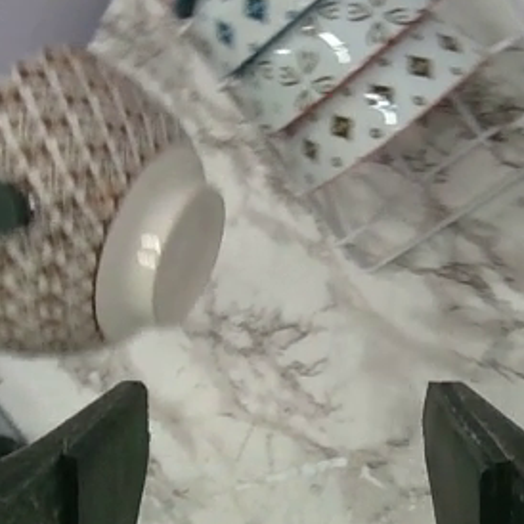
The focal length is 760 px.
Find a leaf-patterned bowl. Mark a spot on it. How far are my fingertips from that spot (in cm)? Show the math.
Where the fingertips would meet: pixel (286, 392), depth: about 14.9 cm
Leaf-patterned bowl: pixel (366, 14), depth: about 32.8 cm
Forward = object depth - fingertip depth = 32.8 - 14.9 = 17.9 cm
Right of the fingertips: about 2.7 cm
Down from the fingertips: about -14.3 cm
Total distance = sqrt(forward^2 + right^2 + down^2) = sqrt(17.9^2 + 2.7^2 + (-14.3)^2) = 23.1 cm
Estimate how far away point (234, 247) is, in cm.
54.9
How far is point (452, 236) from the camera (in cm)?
44.8
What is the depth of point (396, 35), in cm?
33.6
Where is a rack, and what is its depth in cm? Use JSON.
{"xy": [519, 113], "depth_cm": 43.8}
